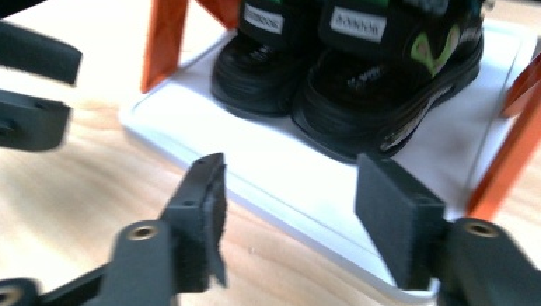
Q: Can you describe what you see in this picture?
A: A pair of black shoes with white labels sits on a white shelf with orange supports above a light wooden surface, with dark gripper fingers in the foreground.
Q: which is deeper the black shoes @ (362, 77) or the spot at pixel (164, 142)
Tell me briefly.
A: The spot at pixel (164, 142), by depth.
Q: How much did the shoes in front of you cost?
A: I can't tell their price from a photo.
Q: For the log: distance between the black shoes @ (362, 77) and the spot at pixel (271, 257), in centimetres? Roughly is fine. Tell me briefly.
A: About 12 cm, straight-line.
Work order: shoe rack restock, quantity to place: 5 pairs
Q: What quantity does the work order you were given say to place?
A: 5 pairs
